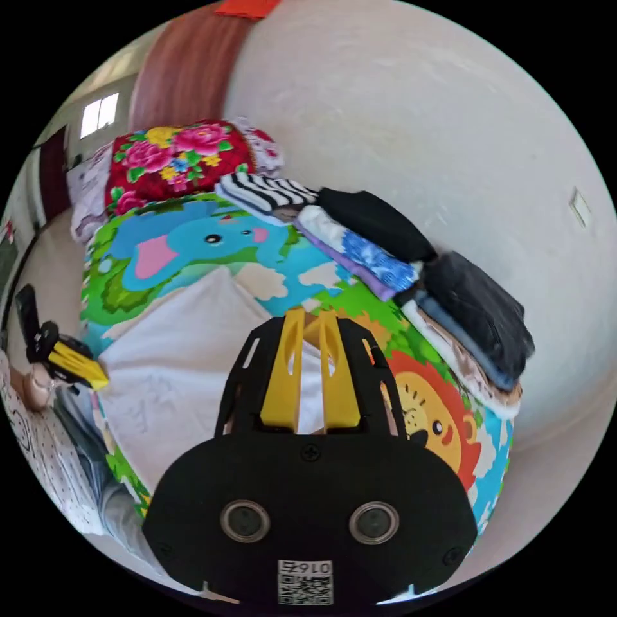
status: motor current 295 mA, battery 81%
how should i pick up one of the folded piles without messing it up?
support it from underneath and keep it level
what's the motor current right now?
the motor current is 295 mA.
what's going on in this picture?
a black and yellow gripper is over a white cloth laid on a colorful cartoon animal mat, with piles of folded clothes along the wall and a second gripper off to the left.
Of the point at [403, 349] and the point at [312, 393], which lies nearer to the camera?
point at [312, 393]
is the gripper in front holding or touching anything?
it's over the white cloth, but no grip is clear
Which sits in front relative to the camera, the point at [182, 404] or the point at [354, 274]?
point at [182, 404]
